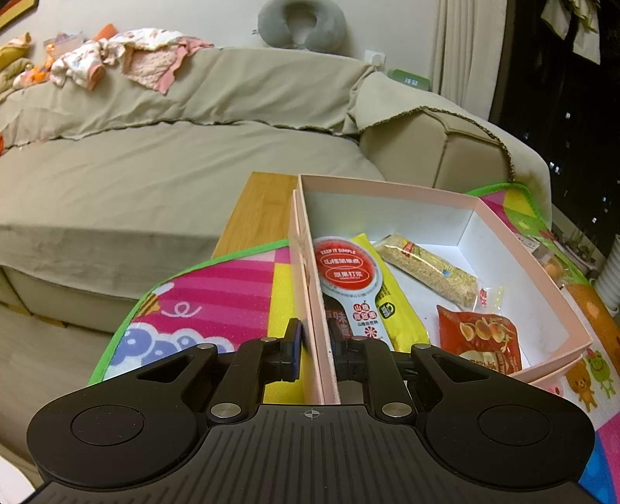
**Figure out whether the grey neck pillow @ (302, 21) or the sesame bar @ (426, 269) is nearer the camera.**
sesame bar

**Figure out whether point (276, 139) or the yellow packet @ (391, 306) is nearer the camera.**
yellow packet @ (391, 306)

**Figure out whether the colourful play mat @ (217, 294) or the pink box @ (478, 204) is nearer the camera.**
colourful play mat

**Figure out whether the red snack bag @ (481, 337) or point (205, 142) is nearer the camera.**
red snack bag @ (481, 337)

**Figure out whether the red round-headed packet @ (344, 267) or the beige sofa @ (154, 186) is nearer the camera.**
red round-headed packet

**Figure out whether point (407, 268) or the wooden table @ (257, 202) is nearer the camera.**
point (407, 268)

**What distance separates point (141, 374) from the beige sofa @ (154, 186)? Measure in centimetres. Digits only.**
52.7

